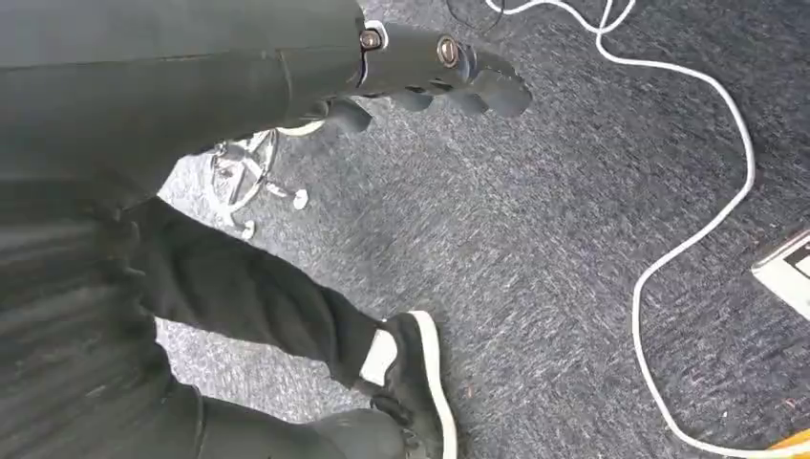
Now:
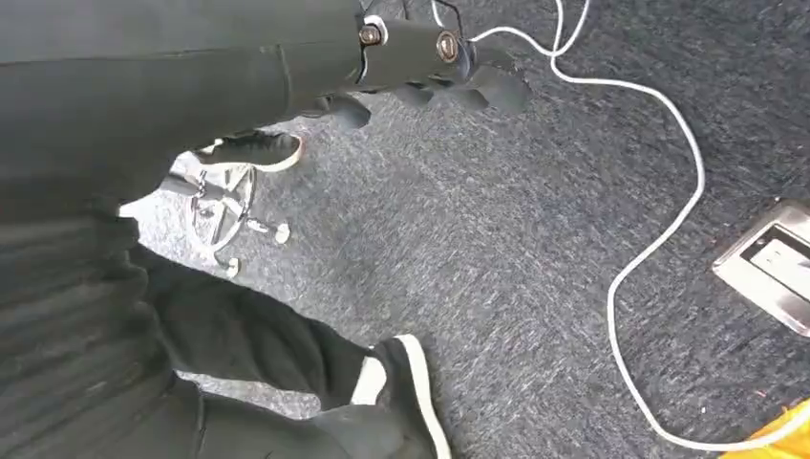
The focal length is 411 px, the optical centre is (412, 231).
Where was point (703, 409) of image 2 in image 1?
[725, 414]
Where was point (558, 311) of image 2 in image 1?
[579, 300]
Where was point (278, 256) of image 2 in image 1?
[294, 222]
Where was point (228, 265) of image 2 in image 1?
[244, 226]
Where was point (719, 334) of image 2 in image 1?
[751, 339]
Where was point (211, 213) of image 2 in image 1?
[230, 173]
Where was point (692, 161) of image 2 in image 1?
[742, 156]
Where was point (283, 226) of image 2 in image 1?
[301, 192]
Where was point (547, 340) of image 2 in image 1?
[566, 329]
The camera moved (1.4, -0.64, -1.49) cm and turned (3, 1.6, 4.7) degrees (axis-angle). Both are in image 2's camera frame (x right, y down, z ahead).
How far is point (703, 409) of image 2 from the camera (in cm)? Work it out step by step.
Same point in image 1: (725, 414)
Lens distortion: small
With the camera's turn undone = (725, 414) rotated by (-3, -1.6, -4.7) degrees = (729, 410)
Shift in x = 729 - 703 = 26 px
Pixels from centre = 729 - 412 = 317 px
Depth = (focal length * move right - pixels from centre * move ahead) / shift = (411 * 1.4 - 317 * (-1.49)) / 26 = (575.4 - (-472.33)) / 26 = 1047.73 / 26 = 40.3 cm
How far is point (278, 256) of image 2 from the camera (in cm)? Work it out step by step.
Same point in image 1: (294, 222)
Lens distortion: small
With the camera's turn undone = (294, 222) rotated by (-3, -1.6, -4.7) degrees = (282, 254)
Shift in x = 282 - 278 = 4 px, too small to triangulate
Estimated depth ≈ 78.0 cm
